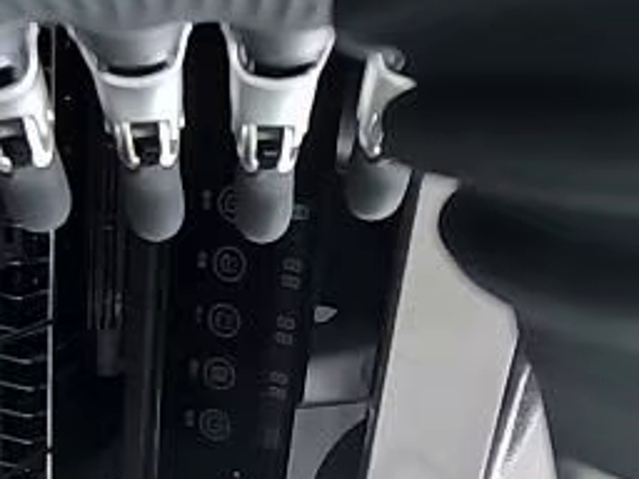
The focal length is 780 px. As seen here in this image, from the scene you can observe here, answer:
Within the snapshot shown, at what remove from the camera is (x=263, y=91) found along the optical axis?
137mm

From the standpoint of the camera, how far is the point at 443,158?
66 mm

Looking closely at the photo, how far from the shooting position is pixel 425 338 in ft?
0.857

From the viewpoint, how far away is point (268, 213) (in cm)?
20.5

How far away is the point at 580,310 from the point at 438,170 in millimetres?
16

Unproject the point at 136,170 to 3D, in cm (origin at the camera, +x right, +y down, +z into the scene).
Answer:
(-5.0, -1.8, 21.1)

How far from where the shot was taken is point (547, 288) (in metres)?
0.066

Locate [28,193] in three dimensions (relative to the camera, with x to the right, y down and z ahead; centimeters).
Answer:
(-6.9, -1.1, 18.3)

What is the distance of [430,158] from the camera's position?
0.067 m

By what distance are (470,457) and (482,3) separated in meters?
0.233

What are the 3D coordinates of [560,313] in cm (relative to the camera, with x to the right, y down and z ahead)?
(2.0, 0.6, 6.6)

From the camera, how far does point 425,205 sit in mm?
253

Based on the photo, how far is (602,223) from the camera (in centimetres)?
6.2

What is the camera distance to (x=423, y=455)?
0.888ft
